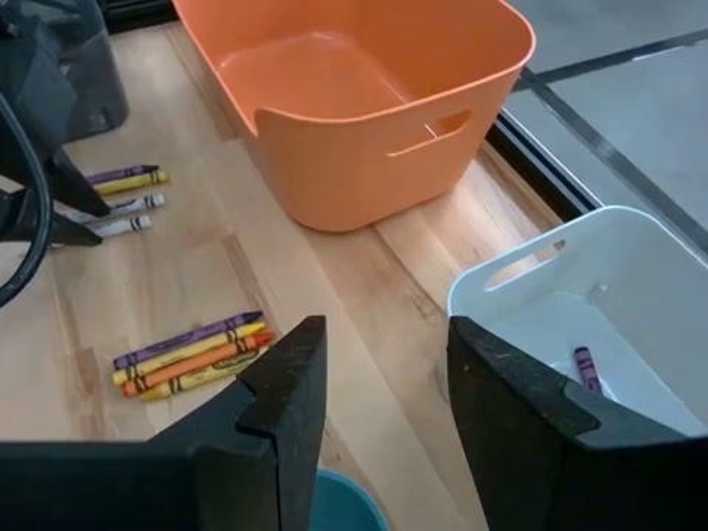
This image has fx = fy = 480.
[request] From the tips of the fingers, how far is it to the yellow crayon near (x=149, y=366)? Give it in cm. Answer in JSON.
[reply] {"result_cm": 22.0}
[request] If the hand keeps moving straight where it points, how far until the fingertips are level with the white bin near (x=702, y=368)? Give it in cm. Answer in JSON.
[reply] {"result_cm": 13.2}
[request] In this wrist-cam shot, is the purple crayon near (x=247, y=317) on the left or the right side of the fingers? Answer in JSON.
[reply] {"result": "left"}
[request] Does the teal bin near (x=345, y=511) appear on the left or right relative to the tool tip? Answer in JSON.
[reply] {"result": "left"}
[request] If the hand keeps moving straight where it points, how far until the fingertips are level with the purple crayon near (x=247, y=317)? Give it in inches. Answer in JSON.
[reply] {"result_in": 7.0}
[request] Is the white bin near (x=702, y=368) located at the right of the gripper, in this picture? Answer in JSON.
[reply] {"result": true}
